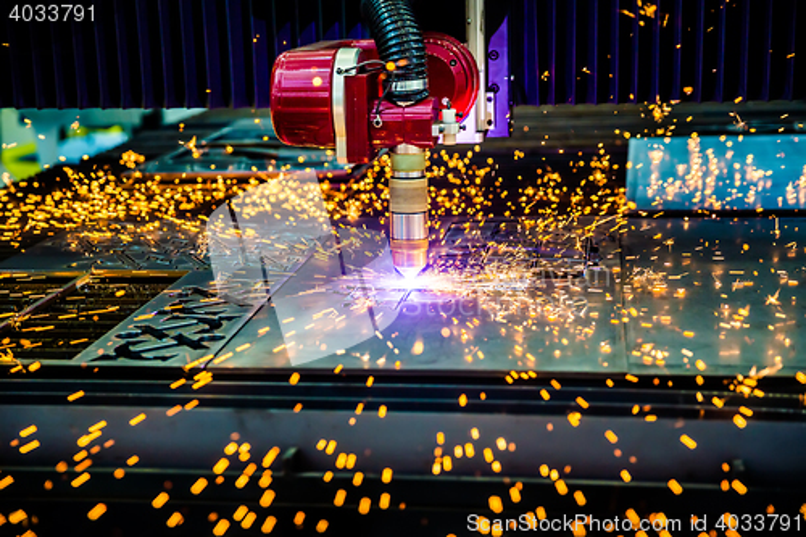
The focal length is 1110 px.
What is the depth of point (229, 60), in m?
2.356
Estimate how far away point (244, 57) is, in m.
2.356
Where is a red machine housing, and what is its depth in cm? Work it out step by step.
Location: (365, 95)
Edges: (271, 105), (477, 87)
Span in the image = sqrt((477 - 271)**2 + (105 - 87)**2) = 207 px
Actual span ~ 30.0 cm
Depth = focal length * actual span / span in the image = 1110 * 30.0 / 207 = 160.9 cm
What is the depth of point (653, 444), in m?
1.373
